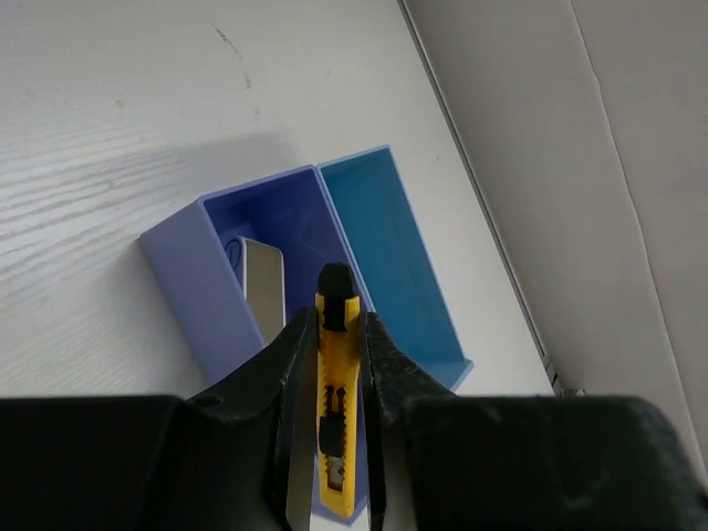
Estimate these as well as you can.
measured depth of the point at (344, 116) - 14 in
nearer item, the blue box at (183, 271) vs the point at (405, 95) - the blue box at (183, 271)
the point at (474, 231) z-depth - 20 in
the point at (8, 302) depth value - 7 in
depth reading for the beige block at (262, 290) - 9 in
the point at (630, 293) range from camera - 22 in
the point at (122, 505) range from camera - 1 in
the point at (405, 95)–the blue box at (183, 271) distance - 13 in
